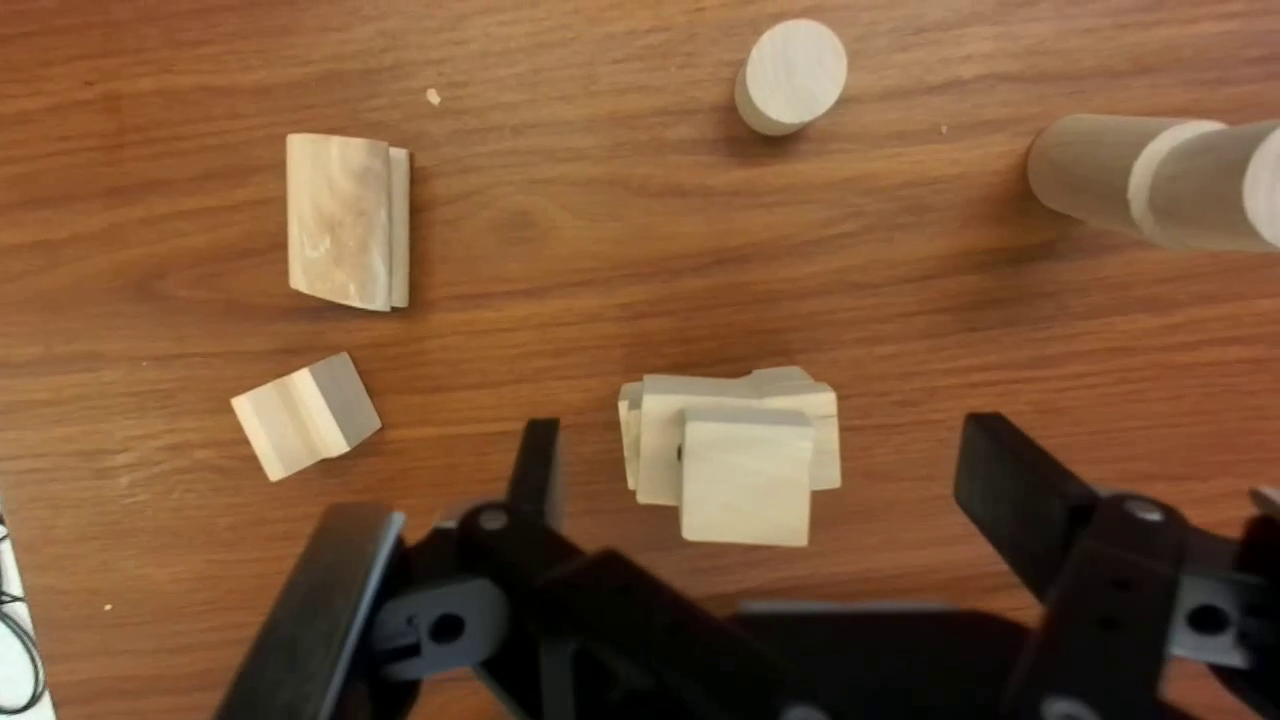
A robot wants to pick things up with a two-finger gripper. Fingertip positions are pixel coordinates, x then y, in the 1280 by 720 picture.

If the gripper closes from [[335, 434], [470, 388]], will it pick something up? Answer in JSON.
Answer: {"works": false, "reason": "finger_hits_object"}

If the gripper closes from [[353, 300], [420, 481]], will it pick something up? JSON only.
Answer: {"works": false, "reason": "slips"}

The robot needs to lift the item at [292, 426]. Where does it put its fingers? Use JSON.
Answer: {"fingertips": [[288, 318], [351, 498]]}

